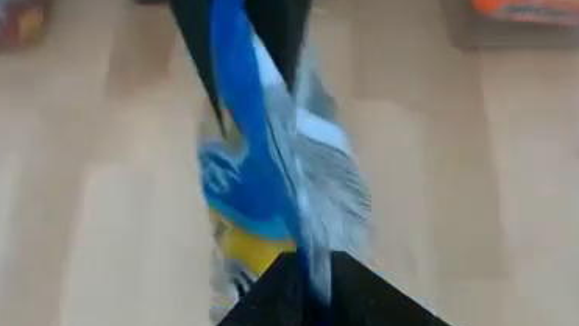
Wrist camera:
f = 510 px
Prompt: How far away does the surface at (192, 152) sit from the point where this was shot? A rough figure will do. Don't use digits.
Response: Three hundred sixty millimetres.

Prompt: Distance, the surface at (320, 141) to the surface at (177, 170)? A rough figure will do. Don't use digits.
Response: Two hundred fifty-one millimetres.

Prompt: Depth reading at the surface at (381, 35)? A rough figure will do. Don't use digits.
Response: Four hundred seven millimetres.

Prompt: what is distance of the surface at (92, 16) to the camera
A rough figure will do. Don't use digits.
Response: Four hundred sixteen millimetres.

Prompt: Where along the depth axis is the surface at (320, 141), counting from the camera? A rough figure will do. Don't use digits.
Response: One hundred eighteen millimetres.

Prompt: How far away from the viewer does the surface at (36, 35) sit? A rough figure will do. Don't use digits.
Response: Four hundred six millimetres.

Prompt: Estimate how far from the lens the surface at (177, 170) is. A rough figure will do. Don't use digits.
Response: Three hundred fifty-three millimetres.

Prompt: camera to the surface at (139, 47) distance pls
A rough figure will do. Don't use digits.
Response: Four hundred one millimetres.

